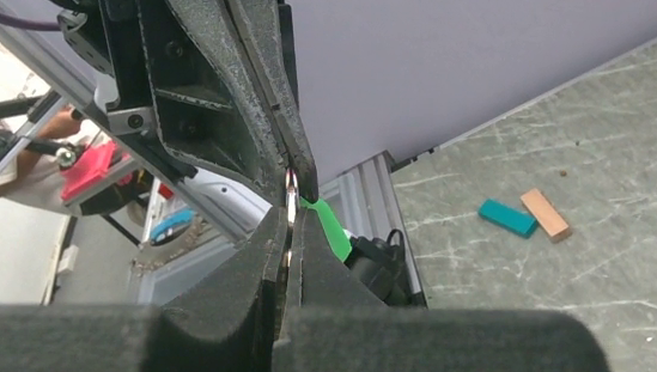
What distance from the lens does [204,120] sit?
0.194 meters

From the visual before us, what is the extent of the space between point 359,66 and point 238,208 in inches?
13.24

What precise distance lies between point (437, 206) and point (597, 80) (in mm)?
295

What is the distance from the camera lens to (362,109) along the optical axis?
817 mm

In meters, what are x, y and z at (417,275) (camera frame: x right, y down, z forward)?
(0.118, 0.120, 0.711)

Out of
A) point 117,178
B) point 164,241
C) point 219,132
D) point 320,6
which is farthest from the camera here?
point 117,178

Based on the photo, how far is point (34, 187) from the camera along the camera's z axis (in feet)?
4.627

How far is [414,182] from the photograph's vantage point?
81.7 centimetres

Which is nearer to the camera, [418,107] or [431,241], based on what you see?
[431,241]

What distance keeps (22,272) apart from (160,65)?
9.902 ft

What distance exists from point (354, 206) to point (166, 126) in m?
0.665

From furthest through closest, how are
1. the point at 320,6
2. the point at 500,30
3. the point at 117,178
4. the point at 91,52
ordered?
the point at 117,178
the point at 500,30
the point at 320,6
the point at 91,52

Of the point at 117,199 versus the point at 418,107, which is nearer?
the point at 418,107

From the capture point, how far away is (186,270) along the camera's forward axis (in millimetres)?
979

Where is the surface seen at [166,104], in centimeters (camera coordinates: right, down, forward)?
(-6.1, -3.1, 19.2)

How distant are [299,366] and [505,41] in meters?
0.800

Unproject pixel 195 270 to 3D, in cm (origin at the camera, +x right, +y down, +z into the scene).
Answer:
(-24.7, 15.6, 96.4)

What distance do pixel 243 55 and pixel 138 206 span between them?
67.26 inches

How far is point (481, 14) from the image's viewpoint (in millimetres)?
724

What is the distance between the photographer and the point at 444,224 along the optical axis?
2.419 ft

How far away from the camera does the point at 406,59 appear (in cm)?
76.1

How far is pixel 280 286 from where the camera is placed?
90 mm

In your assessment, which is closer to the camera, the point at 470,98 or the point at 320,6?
the point at 320,6
